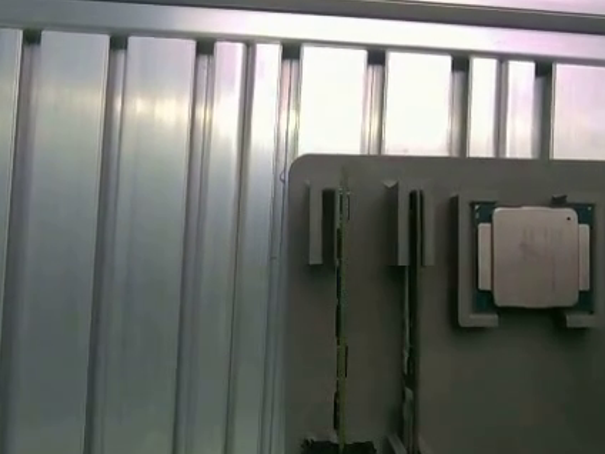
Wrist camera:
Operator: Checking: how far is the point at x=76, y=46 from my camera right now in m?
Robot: 0.26 metres
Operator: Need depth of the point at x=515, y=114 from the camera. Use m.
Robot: 0.26 metres
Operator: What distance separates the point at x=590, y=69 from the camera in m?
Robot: 0.27 metres
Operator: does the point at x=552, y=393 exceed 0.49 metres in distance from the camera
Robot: No
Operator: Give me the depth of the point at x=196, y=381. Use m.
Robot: 0.25 metres
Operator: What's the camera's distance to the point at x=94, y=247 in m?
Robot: 0.26 metres
